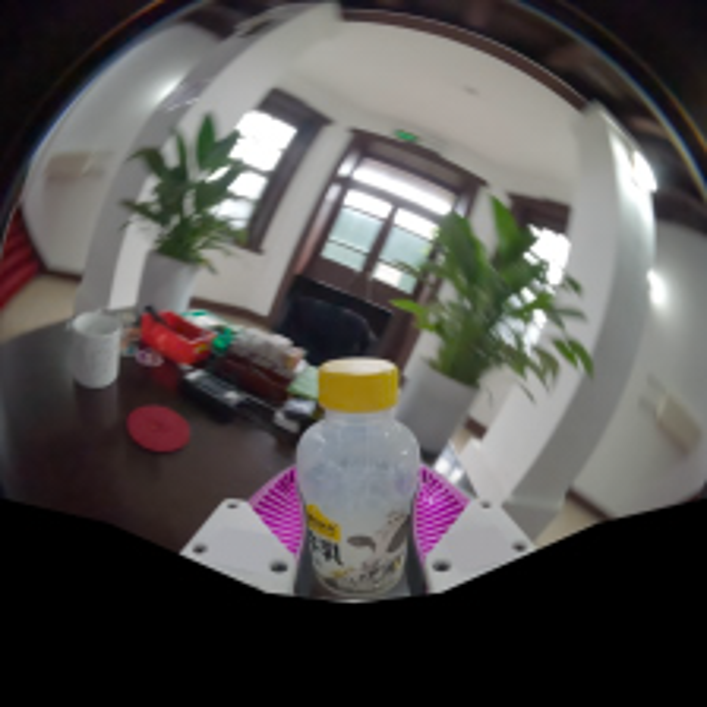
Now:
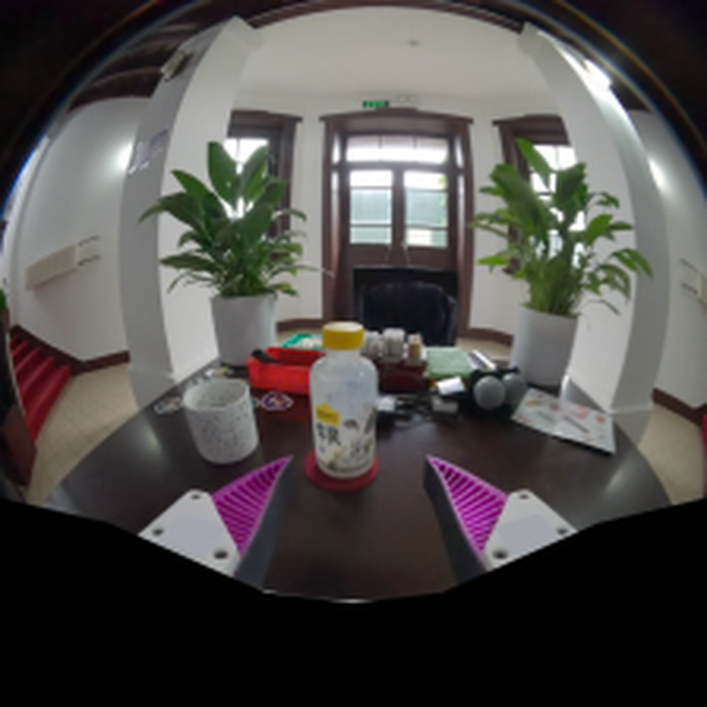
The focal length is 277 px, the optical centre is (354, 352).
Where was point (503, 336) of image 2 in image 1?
hidden
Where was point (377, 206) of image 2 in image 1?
[361, 231]
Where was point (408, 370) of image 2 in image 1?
[273, 378]
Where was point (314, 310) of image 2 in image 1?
[261, 306]
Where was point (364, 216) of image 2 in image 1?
[345, 236]
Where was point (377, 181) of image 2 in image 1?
[372, 208]
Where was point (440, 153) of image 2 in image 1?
[443, 204]
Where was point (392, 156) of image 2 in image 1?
[398, 190]
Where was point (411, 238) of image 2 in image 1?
[380, 272]
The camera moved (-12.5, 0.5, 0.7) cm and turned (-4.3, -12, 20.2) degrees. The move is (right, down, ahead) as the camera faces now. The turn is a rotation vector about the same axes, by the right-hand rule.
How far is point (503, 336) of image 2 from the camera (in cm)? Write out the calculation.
Match in image 1: hidden, so can't triangulate
Depth by eye ≈ 318.2 cm
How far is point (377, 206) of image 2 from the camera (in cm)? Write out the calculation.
Match in image 1: (361, 231)
Lens distortion: too large to triangulate
Depth by eye ≈ 327.1 cm
